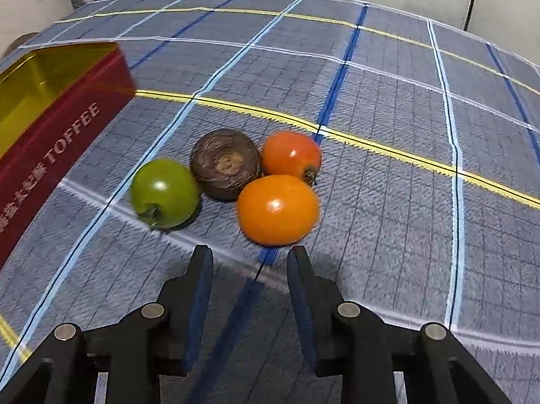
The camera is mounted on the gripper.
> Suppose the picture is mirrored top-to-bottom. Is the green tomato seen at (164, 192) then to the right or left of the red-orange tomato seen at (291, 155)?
Left
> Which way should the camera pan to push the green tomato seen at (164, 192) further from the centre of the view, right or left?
Right
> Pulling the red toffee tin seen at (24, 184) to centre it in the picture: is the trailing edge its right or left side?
Left
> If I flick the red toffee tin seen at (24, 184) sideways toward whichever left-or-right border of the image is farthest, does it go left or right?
Right
